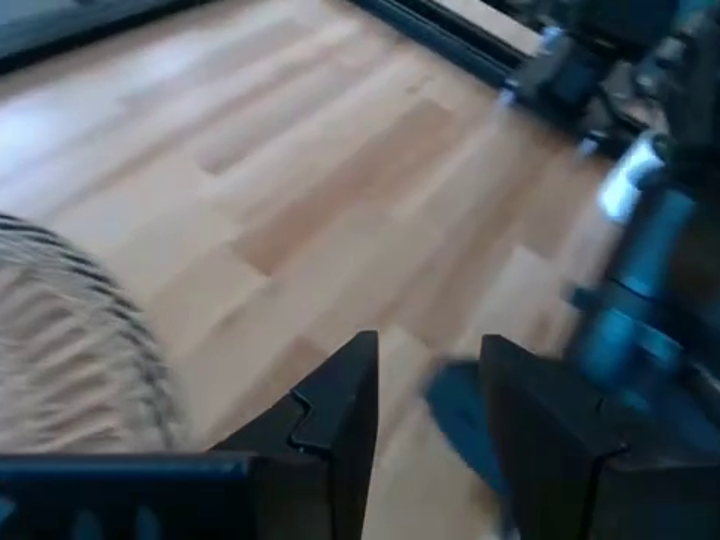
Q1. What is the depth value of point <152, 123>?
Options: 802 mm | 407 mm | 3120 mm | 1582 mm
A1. 407 mm

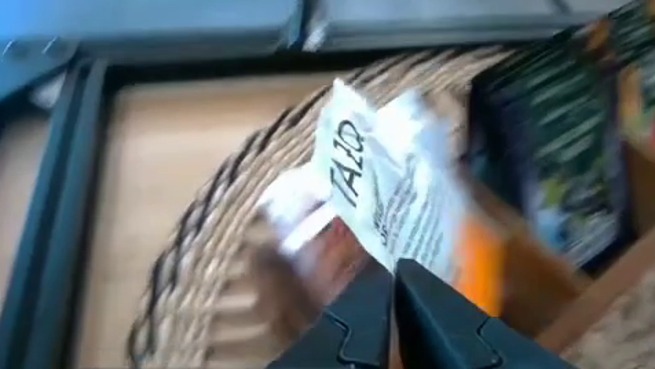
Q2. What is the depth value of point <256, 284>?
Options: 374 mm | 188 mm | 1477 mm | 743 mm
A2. 188 mm

